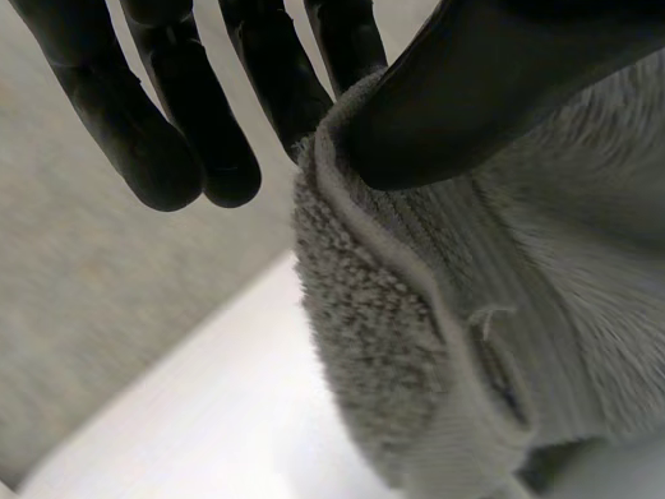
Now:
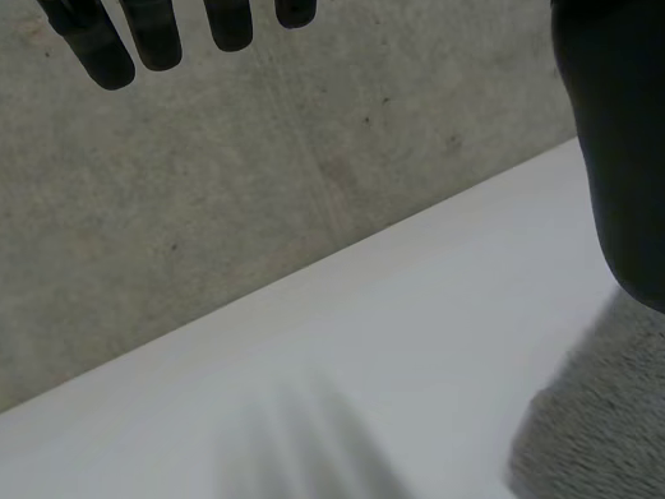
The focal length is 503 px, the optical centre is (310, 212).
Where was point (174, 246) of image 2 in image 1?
[177, 258]
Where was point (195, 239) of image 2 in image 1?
[195, 247]
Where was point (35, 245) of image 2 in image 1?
[53, 289]
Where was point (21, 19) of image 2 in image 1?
out of view
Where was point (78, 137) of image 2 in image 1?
[66, 182]
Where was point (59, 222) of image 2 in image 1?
[69, 263]
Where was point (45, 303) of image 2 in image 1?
[76, 337]
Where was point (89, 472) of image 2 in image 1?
[174, 461]
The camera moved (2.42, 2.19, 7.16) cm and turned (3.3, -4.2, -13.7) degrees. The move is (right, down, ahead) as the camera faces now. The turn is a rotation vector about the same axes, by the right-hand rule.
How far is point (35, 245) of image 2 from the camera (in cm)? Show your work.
Same point in image 1: (53, 289)
Lens distortion: small
Without the rotation = (53, 289) rotated by (-3.3, 4.2, 13.7) degrees = (82, 258)
Parallax in x = 82 - 35 = 47 px
Pixels from centre = 82 - 310 = -228 px
Depth = (focal length × move right - pixels from centre × move ahead) / parallax = (503 × 2.42 - (-228) × 7.16) / 47 = (1217.26 - (-1632.48)) / 47 = 2849.74 / 47 = 60.6 cm
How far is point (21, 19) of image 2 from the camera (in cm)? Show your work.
Same point in image 1: out of view, so can't triangulate
Estimated depth ≈ 57.5 cm
